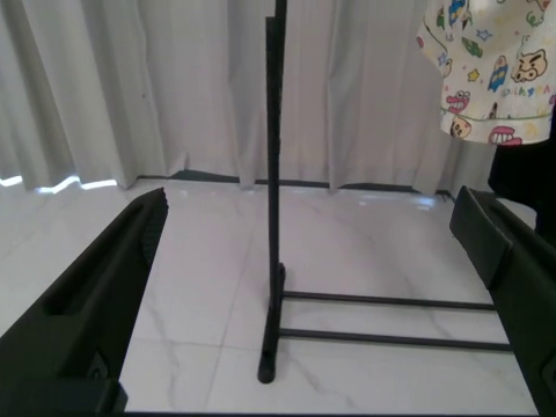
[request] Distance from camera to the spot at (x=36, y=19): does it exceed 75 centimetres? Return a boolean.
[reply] True
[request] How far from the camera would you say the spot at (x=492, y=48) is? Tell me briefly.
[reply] Roughly 58 centimetres from the viewpoint.
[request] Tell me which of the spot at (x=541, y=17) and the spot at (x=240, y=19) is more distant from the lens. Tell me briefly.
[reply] Probably the spot at (x=240, y=19).
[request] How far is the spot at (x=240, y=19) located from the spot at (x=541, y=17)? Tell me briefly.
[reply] approx 105 centimetres
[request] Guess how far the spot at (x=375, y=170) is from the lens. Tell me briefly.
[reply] Maybe 164 centimetres.
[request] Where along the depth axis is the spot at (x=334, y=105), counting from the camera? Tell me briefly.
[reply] 148 centimetres or so.
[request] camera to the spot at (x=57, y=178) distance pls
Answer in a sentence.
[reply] The camera is 160 centimetres from the spot at (x=57, y=178).
